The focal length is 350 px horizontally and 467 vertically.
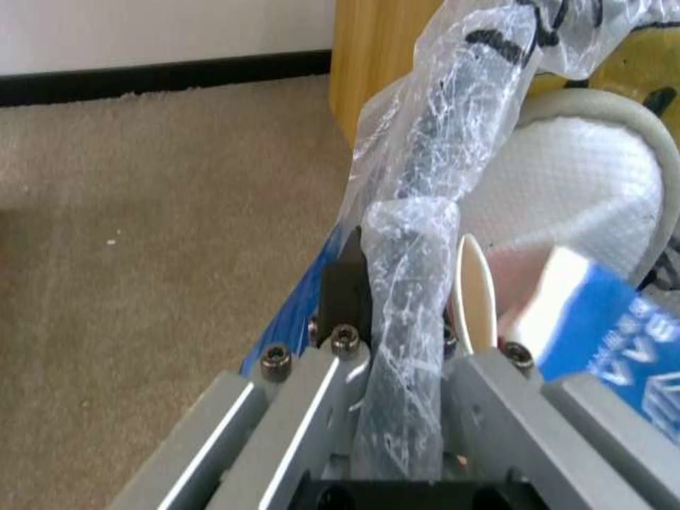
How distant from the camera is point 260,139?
2.513ft

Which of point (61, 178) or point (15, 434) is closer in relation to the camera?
point (15, 434)

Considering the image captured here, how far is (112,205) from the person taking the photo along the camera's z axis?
2.024 feet

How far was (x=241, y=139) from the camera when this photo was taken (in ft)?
2.486

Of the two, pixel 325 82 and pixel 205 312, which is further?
pixel 325 82

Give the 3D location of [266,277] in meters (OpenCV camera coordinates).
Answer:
(-0.119, 0.022, 0.568)

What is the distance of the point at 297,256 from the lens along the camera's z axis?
1.960 ft

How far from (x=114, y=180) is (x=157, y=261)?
19.5cm

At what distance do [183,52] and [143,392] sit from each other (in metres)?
0.614

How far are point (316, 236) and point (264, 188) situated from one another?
0.144 metres

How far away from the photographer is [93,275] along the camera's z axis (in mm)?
535

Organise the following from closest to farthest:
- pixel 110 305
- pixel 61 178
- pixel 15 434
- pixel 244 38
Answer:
pixel 15 434
pixel 110 305
pixel 61 178
pixel 244 38

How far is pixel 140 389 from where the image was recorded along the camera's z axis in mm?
448

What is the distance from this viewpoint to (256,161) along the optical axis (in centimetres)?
72.1

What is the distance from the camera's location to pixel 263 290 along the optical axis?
553 millimetres

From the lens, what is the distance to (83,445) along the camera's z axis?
40.9 centimetres

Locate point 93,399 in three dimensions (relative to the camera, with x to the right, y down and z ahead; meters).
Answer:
(-0.316, 0.135, 0.437)

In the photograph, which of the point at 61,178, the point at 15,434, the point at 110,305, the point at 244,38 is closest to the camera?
the point at 15,434

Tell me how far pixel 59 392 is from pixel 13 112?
577 millimetres

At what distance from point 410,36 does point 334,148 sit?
293 millimetres

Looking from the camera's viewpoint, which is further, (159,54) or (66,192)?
(159,54)

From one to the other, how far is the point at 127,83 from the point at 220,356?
0.599 m

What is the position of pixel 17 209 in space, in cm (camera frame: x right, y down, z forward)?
(-56.3, -6.6, 59.3)
